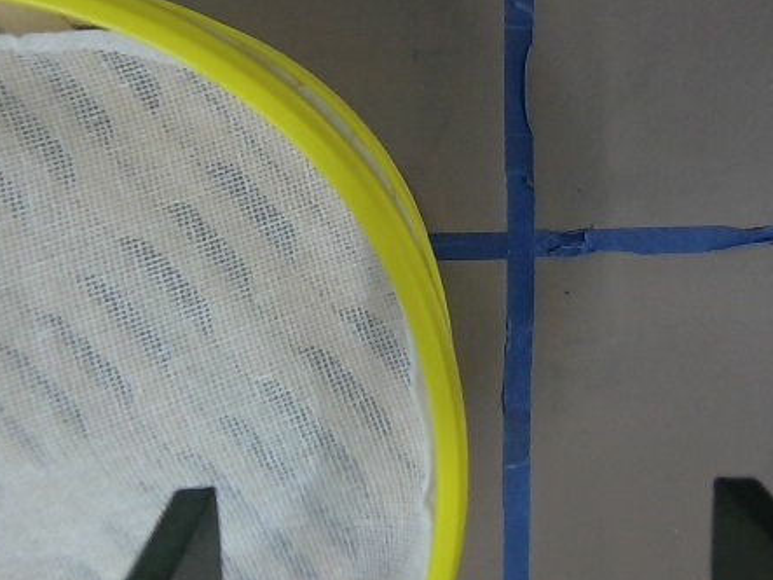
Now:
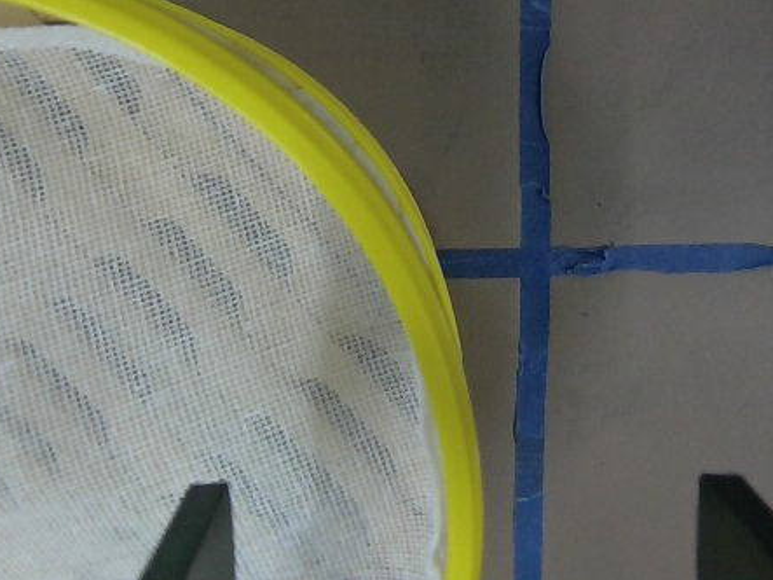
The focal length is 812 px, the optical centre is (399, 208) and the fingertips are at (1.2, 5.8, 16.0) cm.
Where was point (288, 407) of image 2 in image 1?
[294, 371]
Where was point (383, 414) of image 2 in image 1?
[379, 377]
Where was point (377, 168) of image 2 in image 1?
[373, 156]
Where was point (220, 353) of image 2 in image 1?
[233, 323]
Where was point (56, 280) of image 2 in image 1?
[87, 257]
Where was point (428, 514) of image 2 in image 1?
[420, 466]
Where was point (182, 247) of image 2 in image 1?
[198, 228]
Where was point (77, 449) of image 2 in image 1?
[106, 409]
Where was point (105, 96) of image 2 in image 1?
[129, 93]
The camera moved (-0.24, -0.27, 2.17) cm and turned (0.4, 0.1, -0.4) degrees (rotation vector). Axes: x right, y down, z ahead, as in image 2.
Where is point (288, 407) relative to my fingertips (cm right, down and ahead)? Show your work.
In image 1: (294, 371)
Lens distortion: small
With the camera's turn undone = (294, 371) rotated by (-0.4, -0.1, 0.4) degrees = (291, 376)
Shift in y = 376 - 407 = -31 px
Pixels from centre = 376 - 208 = 168 px
Depth = (focal length × move down - pixels from centre × move ahead) / shift = (812 × (-0.27) - 168 × 2.17) / (-31) = (-219.24 - 364.56) / (-31) = -583.8 / (-31) = 18.8 cm
Right of the camera = (x - centre x) × depth / focal length = (288 - 399) × 18.8 / 812 = -2.6 cm
Down from the camera = (y - centre y) × depth / focal length = (407 - 208) × 18.8 / 812 = 4.6 cm
Offset = (right, down, depth) - fingertips = (-2.6, 4.6, 18.8) - (1.2, 5.8, 16.0) = (-3.8, -1.2, 2.8) cm
Would closing now pinch that exact spot? no
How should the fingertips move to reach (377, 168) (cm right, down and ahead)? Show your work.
In image 1: (373, 156)
Lens distortion: small
With the camera's turn undone = (373, 156) rotated by (-0.4, -0.1, 0.4) degrees = (372, 162)
Shift in y = 162 - 168 = -6 px, too small to triangulate
Estimated depth ≈ 19.4 cm
Right of the camera = (x - centre x) × depth / focal length = (377 - 399) × 19.4 / 812 = -0.5 cm
Down from the camera = (y - centre y) × depth / focal length = (168 - 208) × 19.4 / 812 = -1.0 cm
Offset = (right, down, depth) - fingertips = (-0.5, -1.0, 19.4) - (1.2, 5.8, 16.0) = (-1.7, -6.8, 3.4) cm
Would closing now pinch that exact spot? no
